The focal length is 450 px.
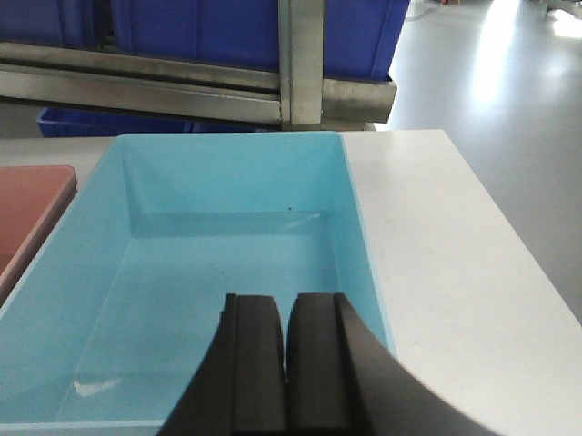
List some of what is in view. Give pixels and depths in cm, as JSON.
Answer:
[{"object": "blue tub", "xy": [228, 182], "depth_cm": 49.5}]

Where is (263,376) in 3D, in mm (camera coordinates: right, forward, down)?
(-5, 82, 31)

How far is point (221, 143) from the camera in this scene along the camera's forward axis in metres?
0.468

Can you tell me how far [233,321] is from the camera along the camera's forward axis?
0.319 feet

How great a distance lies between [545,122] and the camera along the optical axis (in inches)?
90.34

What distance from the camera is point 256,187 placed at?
19.61 inches

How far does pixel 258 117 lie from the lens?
67.9cm

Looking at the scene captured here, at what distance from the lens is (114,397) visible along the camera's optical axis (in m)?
0.343

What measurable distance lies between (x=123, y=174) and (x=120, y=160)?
0.054ft

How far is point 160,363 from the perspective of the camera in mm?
365

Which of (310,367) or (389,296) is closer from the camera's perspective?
(310,367)

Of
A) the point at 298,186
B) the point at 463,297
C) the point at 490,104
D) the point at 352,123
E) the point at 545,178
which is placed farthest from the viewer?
the point at 490,104

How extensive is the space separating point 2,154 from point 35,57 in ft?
0.501

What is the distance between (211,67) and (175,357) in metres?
0.440

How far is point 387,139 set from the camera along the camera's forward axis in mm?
684

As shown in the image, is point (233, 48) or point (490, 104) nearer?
point (233, 48)

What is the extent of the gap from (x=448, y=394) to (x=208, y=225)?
11.35 inches

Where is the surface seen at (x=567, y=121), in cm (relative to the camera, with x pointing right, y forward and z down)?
(140.0, 229.0, -41.5)
